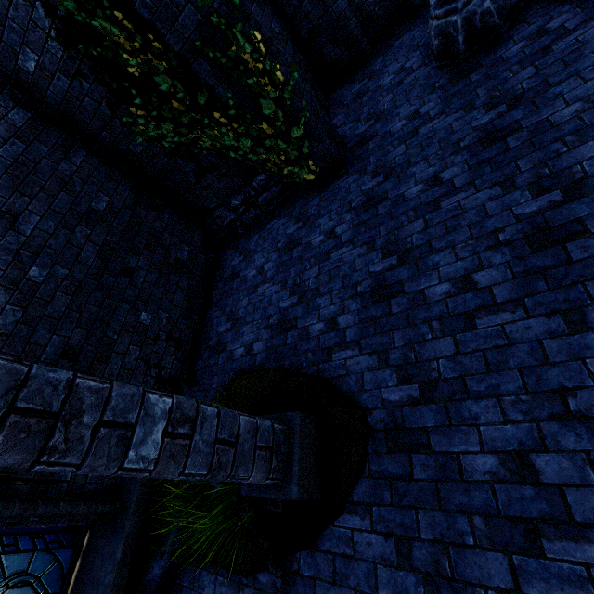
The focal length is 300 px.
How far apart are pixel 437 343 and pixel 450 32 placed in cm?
434

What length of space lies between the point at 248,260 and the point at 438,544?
4797 millimetres

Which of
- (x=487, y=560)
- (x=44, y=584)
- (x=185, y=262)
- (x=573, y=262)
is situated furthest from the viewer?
(x=185, y=262)

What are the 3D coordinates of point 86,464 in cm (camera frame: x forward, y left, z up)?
(157, 111, -89)

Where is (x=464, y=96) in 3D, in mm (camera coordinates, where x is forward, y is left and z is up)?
(3883, -2190, 2615)

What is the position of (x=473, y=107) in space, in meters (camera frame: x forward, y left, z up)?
(3.70, -2.20, 2.36)

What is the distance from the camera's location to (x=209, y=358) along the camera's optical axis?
16.7 ft

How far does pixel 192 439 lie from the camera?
6.63ft

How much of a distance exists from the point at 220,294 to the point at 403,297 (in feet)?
12.4

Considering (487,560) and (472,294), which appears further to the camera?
(472,294)

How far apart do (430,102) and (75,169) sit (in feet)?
18.2

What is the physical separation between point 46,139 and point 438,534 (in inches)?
269

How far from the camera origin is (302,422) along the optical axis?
9.08 ft

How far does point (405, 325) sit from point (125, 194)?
17.1ft

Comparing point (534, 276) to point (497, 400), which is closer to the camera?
point (497, 400)

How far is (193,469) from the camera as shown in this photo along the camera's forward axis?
1.98 m

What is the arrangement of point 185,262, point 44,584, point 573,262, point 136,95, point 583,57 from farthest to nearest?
point 185,262, point 136,95, point 44,584, point 583,57, point 573,262

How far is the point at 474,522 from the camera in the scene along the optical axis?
2.03 metres

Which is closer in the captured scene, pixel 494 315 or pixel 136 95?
pixel 494 315

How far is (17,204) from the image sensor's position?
4.02m

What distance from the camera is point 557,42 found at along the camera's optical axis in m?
3.32

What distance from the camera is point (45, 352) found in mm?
3771

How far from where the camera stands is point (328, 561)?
252 centimetres
